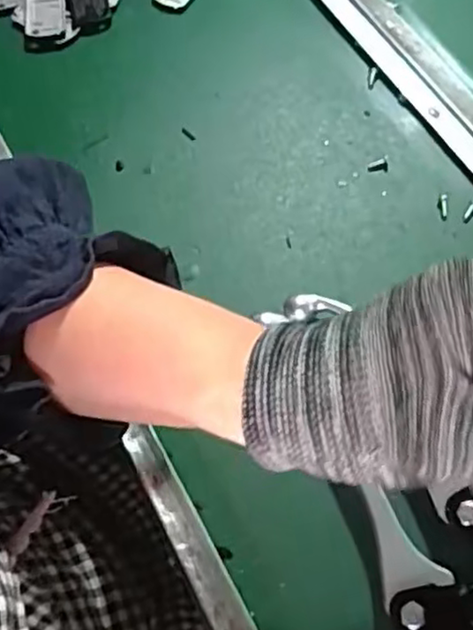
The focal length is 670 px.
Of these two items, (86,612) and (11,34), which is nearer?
(86,612)

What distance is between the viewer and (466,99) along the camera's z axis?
0.43 meters

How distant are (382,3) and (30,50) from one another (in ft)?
0.85

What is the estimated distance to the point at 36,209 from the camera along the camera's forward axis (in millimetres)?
295

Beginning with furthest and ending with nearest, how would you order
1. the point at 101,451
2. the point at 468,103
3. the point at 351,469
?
the point at 101,451 → the point at 468,103 → the point at 351,469

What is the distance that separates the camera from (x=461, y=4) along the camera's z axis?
1.617ft

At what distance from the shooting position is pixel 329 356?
0.21m

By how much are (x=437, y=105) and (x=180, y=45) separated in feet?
0.62

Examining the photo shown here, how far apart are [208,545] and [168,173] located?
0.23 metres

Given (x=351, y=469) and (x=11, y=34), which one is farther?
(x=11, y=34)

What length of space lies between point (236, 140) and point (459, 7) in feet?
0.71

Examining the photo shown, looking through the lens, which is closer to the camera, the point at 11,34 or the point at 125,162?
the point at 125,162

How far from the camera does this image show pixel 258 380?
0.22 m

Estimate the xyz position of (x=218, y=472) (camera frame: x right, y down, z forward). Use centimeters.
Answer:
(-0.8, 8.2, 36.2)

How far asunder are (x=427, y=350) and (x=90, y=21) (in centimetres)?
40.2

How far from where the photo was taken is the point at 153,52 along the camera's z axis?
478mm

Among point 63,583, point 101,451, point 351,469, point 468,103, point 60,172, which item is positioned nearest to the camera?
point 351,469

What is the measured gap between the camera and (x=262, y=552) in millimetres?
346

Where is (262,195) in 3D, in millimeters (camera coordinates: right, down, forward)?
(17, -77, 424)

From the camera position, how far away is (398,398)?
0.645 feet

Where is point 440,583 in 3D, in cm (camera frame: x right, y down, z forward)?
(9.2, 12.0, 30.4)

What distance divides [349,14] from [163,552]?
0.41m

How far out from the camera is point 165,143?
0.45 m
